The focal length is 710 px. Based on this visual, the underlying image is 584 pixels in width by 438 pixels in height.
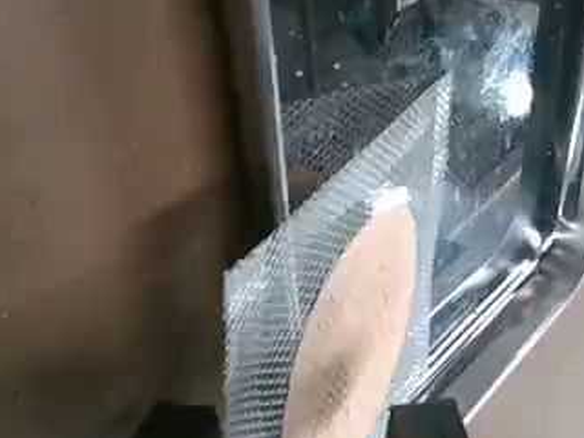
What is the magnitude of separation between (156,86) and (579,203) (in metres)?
0.242

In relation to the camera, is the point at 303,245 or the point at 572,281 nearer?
the point at 303,245

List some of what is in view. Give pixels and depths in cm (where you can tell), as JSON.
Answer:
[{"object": "tray", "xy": [566, 37], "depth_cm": 26.8}, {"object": "mesh", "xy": [269, 333]}]

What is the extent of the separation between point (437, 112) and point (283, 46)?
7.0 cm

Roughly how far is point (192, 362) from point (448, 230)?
0.114m

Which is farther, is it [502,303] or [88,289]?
[502,303]

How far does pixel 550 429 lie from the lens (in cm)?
49.3

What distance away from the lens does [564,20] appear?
262 mm

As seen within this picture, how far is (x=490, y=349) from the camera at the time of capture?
29.9 centimetres

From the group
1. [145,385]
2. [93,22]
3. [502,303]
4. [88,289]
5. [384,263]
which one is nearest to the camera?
[93,22]

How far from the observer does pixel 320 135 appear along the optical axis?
0.179 metres

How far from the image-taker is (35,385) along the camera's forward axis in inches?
5.73

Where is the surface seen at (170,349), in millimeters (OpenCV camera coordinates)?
(-28, 31, 171)

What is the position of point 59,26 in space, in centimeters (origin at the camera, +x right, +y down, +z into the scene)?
(-3.9, -3.2, 12.1)

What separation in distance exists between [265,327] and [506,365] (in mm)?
180

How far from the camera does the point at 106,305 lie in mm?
152

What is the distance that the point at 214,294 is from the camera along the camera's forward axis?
6.88 inches

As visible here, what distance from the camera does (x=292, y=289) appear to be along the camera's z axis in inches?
6.13
